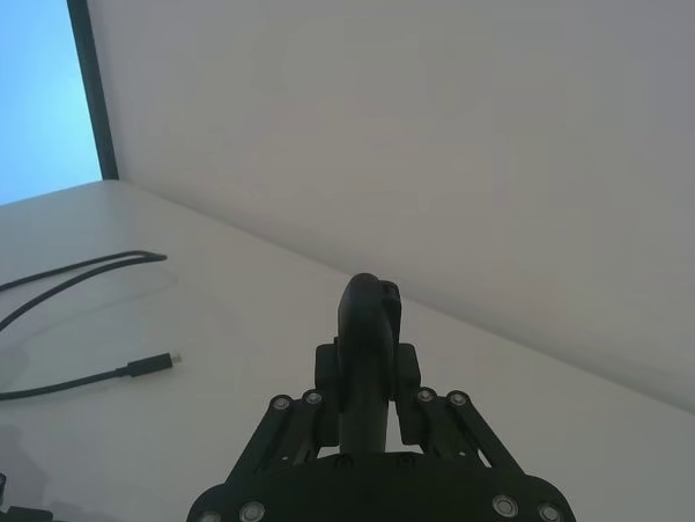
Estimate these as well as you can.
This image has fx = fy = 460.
Work out whether point (548, 336) or point (355, 200) is the more distant one.
point (355, 200)
Give the pixel coordinates of a dark-framed panel.
(91, 83)
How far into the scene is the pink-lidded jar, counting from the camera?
not in the image
